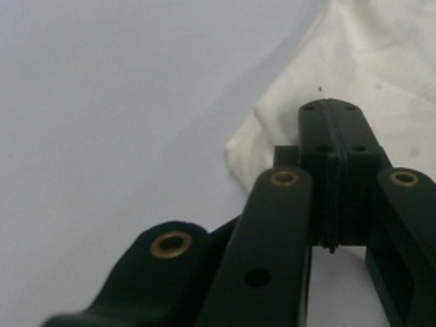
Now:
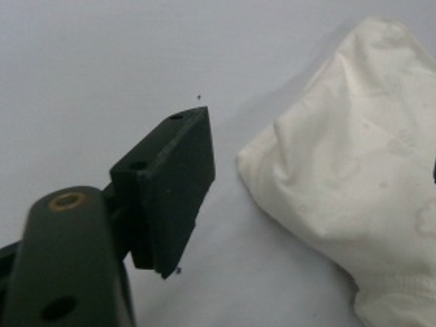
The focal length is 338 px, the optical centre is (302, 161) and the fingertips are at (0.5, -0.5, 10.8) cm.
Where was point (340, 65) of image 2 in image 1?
[337, 16]
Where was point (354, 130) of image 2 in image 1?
[364, 95]
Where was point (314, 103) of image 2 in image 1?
[301, 72]
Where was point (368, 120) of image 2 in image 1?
[380, 79]
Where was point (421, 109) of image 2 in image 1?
out of view
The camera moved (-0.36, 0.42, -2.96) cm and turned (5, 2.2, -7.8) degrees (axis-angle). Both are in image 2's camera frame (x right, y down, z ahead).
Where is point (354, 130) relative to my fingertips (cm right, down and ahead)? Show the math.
Match in image 1: (364, 95)
Lens distortion: small
Without the rotation = (364, 95) rotated by (-5, -2.2, 7.8) degrees = (356, 133)
Disparity in y = 133 - 130 = 3 px, too small to triangulate
Depth ≈ 16.8 cm
Right of the camera = (x - centre x) * depth / focal length = (354 - 302) * 16.8 / 338 = 2.6 cm
Down from the camera = (y - centre y) * depth / focal length = (130 - 161) * 16.8 / 338 = -1.5 cm
From the fingertips = (right, down, depth) - fingertips = (2.6, -1.5, 16.8) - (0.5, -0.5, 10.8) = (2.1, -1.0, 6.0) cm
If I closed now, would that point be between the fingertips? no
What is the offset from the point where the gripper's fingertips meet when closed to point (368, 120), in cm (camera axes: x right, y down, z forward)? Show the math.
Match in image 1: (380, 79)
Lens distortion: small
Without the rotation = (380, 79) rotated by (-5, -2.2, 7.8) degrees = (374, 120)
Disparity in x = 374 - 368 = 6 px, too small to triangulate
Depth ≈ 17.3 cm
Right of the camera = (x - centre x) * depth / focal length = (368 - 302) * 17.3 / 338 = 3.4 cm
Down from the camera = (y - centre y) * depth / focal length = (120 - 161) * 17.3 / 338 = -2.1 cm
From the fingertips = (right, down, depth) - fingertips = (3.4, -2.1, 17.3) - (0.5, -0.5, 10.8) = (2.9, -1.6, 6.5) cm
If I closed now, would that point be between the fingertips? no
